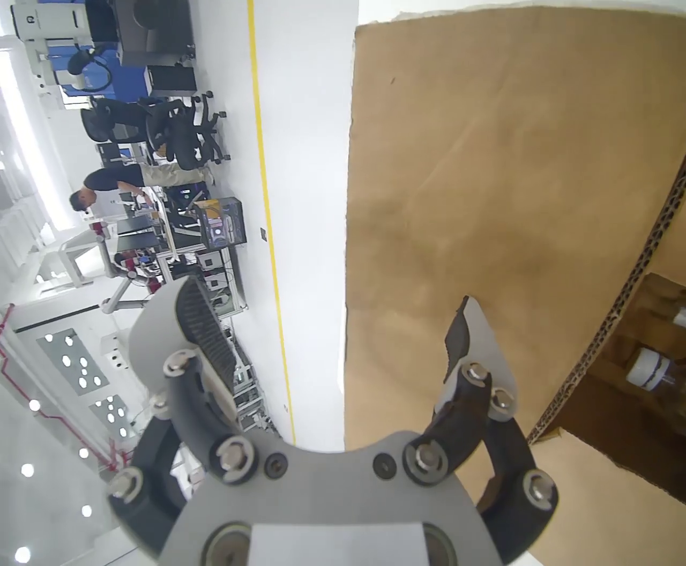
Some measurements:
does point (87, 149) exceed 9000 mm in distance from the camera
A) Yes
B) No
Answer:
B
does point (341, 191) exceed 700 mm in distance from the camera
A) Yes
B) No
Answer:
A
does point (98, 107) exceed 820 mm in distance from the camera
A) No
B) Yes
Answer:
B
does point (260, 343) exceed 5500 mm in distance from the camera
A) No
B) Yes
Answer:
A
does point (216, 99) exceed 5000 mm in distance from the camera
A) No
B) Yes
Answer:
A
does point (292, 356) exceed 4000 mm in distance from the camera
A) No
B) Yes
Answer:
A
